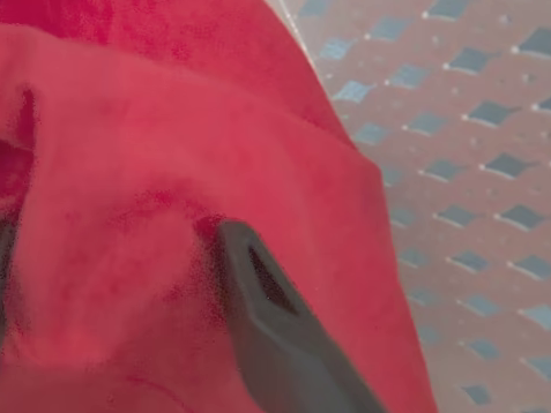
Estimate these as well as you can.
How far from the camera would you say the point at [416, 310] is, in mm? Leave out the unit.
153

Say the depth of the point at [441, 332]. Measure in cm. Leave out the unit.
14.9

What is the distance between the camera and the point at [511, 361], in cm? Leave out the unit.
13.7

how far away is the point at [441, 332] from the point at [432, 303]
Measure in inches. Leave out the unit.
0.3

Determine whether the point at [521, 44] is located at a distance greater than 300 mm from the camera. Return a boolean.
False

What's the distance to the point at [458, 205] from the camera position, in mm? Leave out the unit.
137

